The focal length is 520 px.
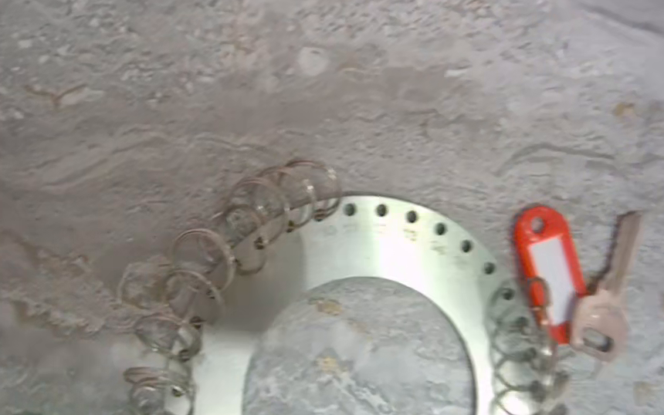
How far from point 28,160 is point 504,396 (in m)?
0.19

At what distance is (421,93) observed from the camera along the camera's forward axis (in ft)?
0.65

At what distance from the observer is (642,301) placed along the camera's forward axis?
8.40 inches

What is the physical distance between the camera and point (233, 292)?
0.592ft

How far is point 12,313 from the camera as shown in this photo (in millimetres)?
164

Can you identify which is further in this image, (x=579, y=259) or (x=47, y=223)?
(x=579, y=259)

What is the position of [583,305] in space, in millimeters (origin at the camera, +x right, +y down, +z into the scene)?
(93, 35, 207)

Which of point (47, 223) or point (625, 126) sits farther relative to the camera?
point (625, 126)

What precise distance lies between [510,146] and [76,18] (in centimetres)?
16.2

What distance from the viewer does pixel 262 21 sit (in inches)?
7.37

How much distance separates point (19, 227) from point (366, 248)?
0.12 m

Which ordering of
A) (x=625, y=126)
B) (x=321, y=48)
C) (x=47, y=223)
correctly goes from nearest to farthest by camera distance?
(x=47, y=223)
(x=321, y=48)
(x=625, y=126)

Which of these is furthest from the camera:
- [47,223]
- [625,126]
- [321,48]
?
[625,126]

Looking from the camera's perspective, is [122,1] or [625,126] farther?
[625,126]

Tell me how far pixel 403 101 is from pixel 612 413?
0.450 feet

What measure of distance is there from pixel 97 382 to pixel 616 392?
0.19 metres

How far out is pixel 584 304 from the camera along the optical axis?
207 mm

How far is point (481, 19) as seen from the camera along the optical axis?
205mm

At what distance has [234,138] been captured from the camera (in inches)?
7.21

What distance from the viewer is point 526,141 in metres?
0.21

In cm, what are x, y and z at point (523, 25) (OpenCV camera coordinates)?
(6.9, -6.2, 20.8)

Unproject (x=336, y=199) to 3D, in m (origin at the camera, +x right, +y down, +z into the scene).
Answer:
(0.000, -0.002, 0.190)
